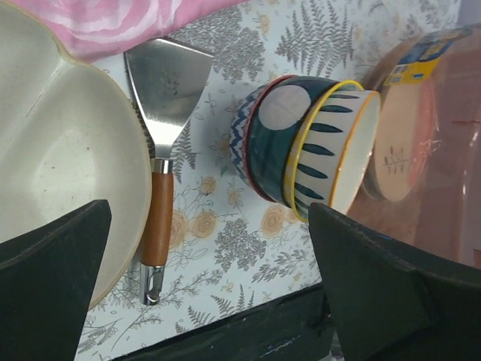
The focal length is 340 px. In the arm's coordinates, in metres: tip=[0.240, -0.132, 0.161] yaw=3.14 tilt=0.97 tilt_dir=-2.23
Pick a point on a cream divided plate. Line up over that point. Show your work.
Cream divided plate: pixel (42, 138)
Where the gripper would land: (97, 172)
Error right in the picture ≈ -0.030 m
Error up in the picture ≈ 0.025 m
Picture right, in the arm's axes = (cos(yaw), sin(yaw)) = (cos(3.14), sin(3.14)) = (-1.000, 0.002)
Picture up, in the arm's axes = (-sin(yaw), cos(yaw)) = (-0.002, -1.000)
Move = error right · picture right + error up · picture up = -0.030 · (-1.000, 0.002) + 0.025 · (-0.002, -1.000) = (0.030, -0.025) m
Goal = tip + move = (0.240, -0.132) + (0.030, -0.025) = (0.270, -0.157) m
Distance to move = √(0.030² + (-0.025)²) = 0.039 m
Already lined up (within 0.02 m)? 0.039 ≥ 0.02, so no
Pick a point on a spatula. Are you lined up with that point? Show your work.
Spatula: pixel (168, 71)
Where the gripper would land: (97, 172)
Error right in the picture ≈ 0.070 m
Error up in the picture ≈ 0.075 m
Picture right, in the arm's axes = (cos(yaw), sin(yaw)) = (cos(3.14), sin(3.14)) = (-1.000, 0.002)
Picture up, in the arm's axes = (-sin(yaw), cos(yaw)) = (-0.002, -1.000)
Move = error right · picture right + error up · picture up = 0.070 · (-1.000, 0.002) + 0.075 · (-0.002, -1.000) = (-0.070, -0.075) m
Goal = tip + move = (0.240, -0.132) + (-0.070, -0.075) = (0.170, -0.207) m
Distance to move = √((-0.070)² + (-0.075)²) = 0.103 m
Lined up (within 0.02 m)? 0.103 ≥ 0.02, so no
